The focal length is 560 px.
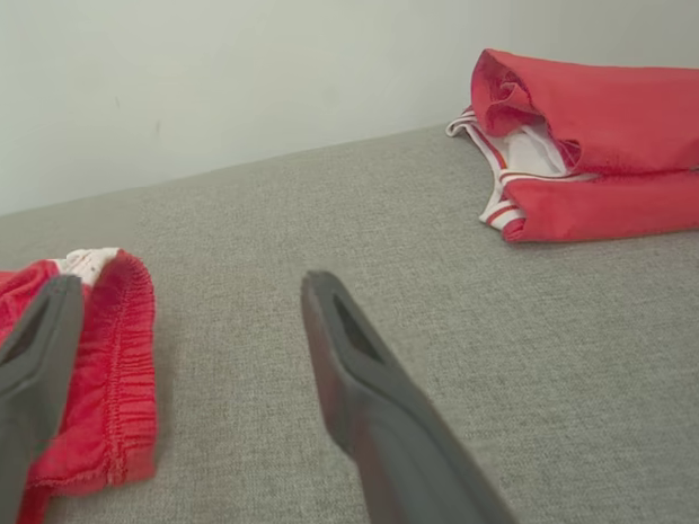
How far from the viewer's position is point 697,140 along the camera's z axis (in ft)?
0.983

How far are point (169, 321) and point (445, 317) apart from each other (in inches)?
4.99

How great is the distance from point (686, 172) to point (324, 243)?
17.3cm

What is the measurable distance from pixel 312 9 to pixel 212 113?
0.466 feet

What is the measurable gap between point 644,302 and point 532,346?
0.053 m

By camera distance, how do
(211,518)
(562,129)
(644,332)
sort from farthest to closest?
(562,129), (644,332), (211,518)

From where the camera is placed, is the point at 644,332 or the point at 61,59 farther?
the point at 61,59

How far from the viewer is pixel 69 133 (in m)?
0.563

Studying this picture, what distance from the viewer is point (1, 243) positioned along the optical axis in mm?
354

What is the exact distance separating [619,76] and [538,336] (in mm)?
221

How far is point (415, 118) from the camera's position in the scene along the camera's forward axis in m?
0.630

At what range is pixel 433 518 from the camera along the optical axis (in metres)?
0.066

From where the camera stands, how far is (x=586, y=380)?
225 millimetres

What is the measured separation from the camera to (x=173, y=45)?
544 millimetres

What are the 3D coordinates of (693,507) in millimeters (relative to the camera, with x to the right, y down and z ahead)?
(99, 72, 185)

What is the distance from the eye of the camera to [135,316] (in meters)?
0.225

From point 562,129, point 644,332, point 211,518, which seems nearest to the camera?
point 211,518

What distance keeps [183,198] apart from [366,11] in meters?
0.299

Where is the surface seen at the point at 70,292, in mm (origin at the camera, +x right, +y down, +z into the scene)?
(-52, 6, 96)

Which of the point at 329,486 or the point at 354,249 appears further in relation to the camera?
the point at 354,249

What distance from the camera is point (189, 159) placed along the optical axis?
1.983 ft

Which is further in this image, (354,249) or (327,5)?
(327,5)

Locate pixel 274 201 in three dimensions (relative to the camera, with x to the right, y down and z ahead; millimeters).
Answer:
(-49, -41, 365)
